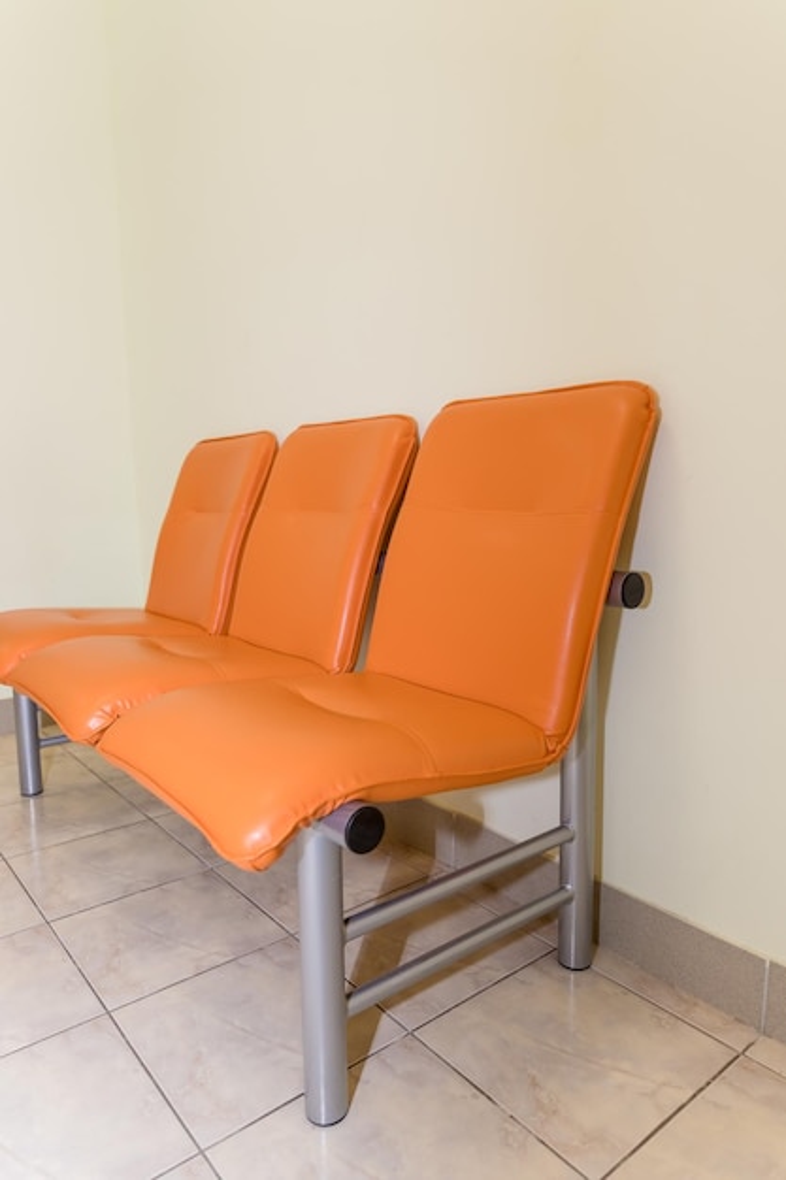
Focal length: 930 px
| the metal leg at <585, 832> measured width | 0.05 metres |
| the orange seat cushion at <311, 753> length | 0.53 metres |
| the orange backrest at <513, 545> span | 0.49 metres |
